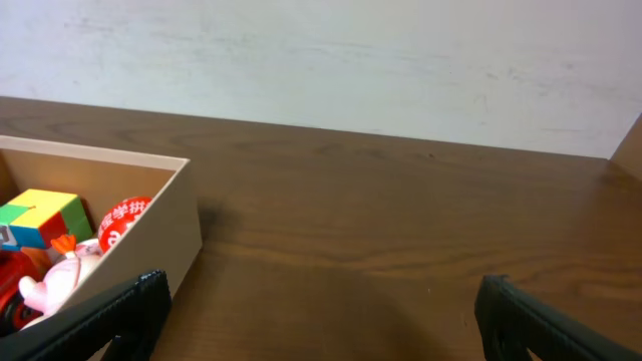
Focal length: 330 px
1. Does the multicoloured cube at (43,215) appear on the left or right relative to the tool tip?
Left
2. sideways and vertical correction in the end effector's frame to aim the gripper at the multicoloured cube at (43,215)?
9.5 inches left / 2.9 inches down
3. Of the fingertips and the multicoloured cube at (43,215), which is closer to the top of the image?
The multicoloured cube at (43,215)
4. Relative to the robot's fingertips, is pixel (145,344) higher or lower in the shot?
Lower
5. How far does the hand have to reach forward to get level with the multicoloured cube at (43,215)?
Approximately 6.7 inches
